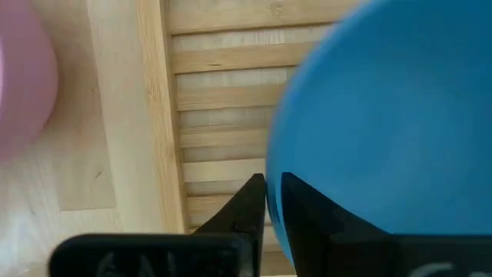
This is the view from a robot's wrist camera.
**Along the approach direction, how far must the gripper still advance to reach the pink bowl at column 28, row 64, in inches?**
Approx. 1.6 in

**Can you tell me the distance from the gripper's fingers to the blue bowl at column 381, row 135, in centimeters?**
Approx. 7.3 cm

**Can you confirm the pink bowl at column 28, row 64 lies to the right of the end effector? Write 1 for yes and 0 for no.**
0

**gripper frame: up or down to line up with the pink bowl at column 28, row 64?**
Up

